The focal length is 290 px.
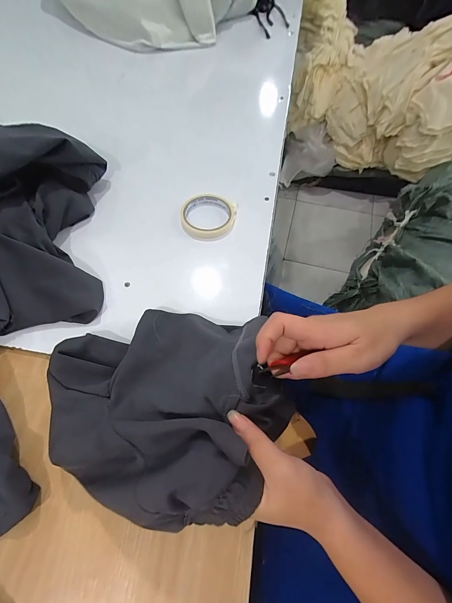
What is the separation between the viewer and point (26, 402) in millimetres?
380

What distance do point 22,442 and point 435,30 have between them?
1.870 m

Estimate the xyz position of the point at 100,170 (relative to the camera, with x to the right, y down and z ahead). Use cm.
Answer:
(-23.3, -23.6, 54.3)

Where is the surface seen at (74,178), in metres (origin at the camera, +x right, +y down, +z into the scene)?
(-0.265, -0.210, 0.513)

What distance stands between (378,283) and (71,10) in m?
1.188

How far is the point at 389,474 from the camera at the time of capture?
1.013ft

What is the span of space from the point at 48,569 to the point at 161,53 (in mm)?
1089

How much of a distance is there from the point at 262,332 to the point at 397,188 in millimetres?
1696

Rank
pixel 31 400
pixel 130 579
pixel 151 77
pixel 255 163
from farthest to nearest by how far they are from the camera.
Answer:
1. pixel 255 163
2. pixel 151 77
3. pixel 31 400
4. pixel 130 579

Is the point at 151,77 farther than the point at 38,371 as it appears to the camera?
Yes

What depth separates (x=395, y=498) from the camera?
29.2 cm

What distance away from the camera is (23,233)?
443mm

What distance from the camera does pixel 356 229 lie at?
1538 millimetres

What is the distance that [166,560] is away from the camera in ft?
0.992

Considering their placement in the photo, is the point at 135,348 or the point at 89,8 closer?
the point at 135,348

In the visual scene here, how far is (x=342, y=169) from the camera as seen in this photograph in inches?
60.08

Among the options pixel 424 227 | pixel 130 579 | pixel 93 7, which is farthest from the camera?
pixel 424 227

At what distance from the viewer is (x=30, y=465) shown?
0.343 metres

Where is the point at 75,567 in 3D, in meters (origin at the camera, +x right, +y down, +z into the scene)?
(-0.169, 0.300, 0.296)

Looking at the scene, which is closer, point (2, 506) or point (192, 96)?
point (2, 506)

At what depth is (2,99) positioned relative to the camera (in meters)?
1.042

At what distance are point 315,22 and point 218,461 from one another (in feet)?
6.494

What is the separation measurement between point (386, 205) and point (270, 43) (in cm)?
107.3
